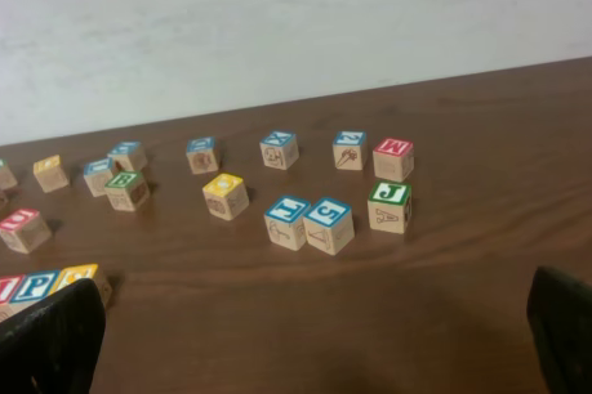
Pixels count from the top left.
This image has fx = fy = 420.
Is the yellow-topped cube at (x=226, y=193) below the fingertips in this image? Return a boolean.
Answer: false
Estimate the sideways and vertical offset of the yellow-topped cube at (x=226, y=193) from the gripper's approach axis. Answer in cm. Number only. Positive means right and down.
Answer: (-7.5, 11.7)
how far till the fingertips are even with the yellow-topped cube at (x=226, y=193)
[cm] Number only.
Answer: 26.5
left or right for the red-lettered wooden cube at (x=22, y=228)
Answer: left
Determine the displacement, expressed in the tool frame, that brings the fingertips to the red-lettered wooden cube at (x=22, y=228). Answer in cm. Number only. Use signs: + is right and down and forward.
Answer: (-27.1, 15.1, 25.7)
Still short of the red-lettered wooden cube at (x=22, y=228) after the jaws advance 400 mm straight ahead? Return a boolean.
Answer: false
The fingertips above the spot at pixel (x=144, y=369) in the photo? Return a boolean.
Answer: true
